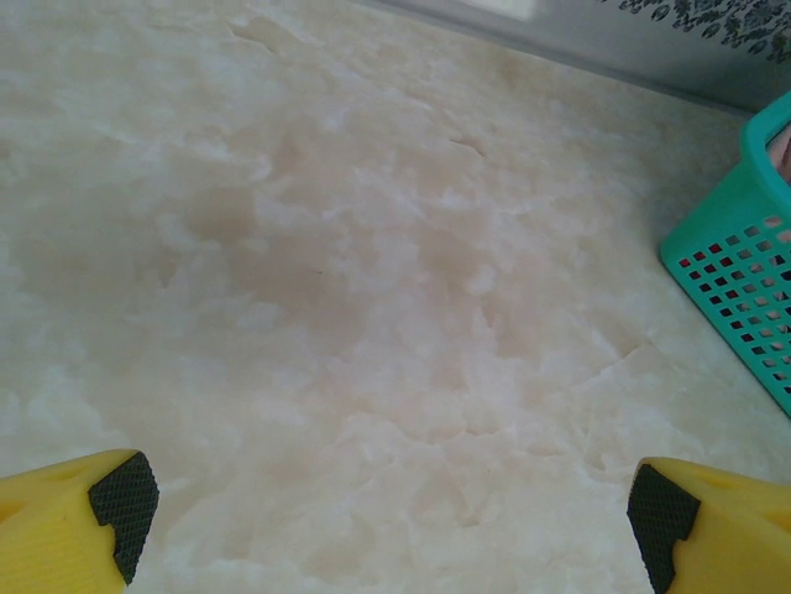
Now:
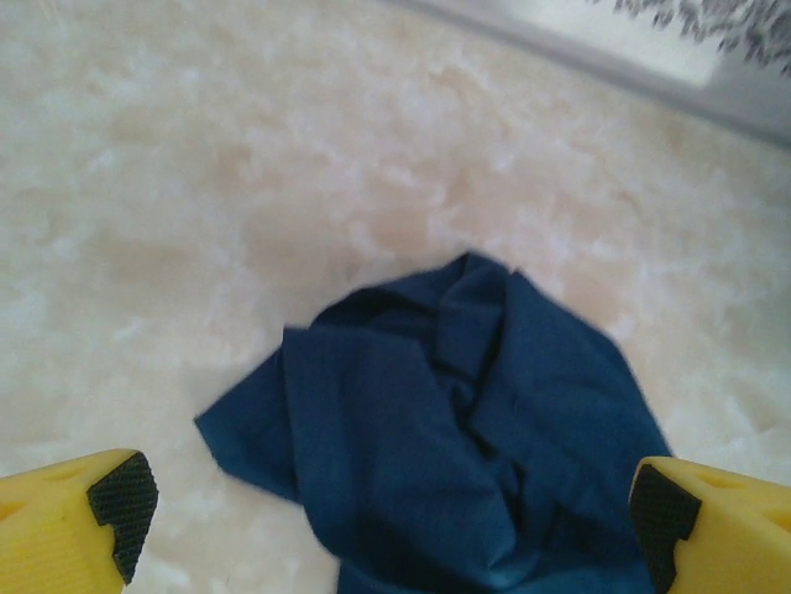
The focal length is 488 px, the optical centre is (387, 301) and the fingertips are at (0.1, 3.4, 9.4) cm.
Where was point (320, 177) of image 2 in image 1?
[110, 166]
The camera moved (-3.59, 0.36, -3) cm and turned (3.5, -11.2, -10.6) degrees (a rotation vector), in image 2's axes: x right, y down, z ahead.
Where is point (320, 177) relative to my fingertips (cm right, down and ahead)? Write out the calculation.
In image 1: (110, 166)
Lens distortion: small
Without the rotation = (110, 166) rotated by (-3.5, 11.2, 10.6) degrees = (251, 171)
Shift in x = 251 - 320 = -69 px
Pixels from centre = 251 - 387 = -136 px
Depth = (focal length · move right - pixels from centre · move ahead) / shift = (488 · (-3.59) - (-136) · (-3)) / (-69) = (-1751.92 - 408) / (-69) = -2159.92 / (-69) = 31.3 cm
Right of the camera = (x - centre x) · depth / focal length = (320 - 387) · 31.3 / 488 = -4.3 cm
Down from the camera = (y - centre y) · depth / focal length = (177 - 301) · 31.3 / 488 = -8.0 cm
From the fingertips = (right, down, depth) - fingertips = (-4.3, -8.0, 31.3) - (0.1, 3.4, 9.4) = (-4.4, -11.4, 21.9) cm
Between the fingers? no
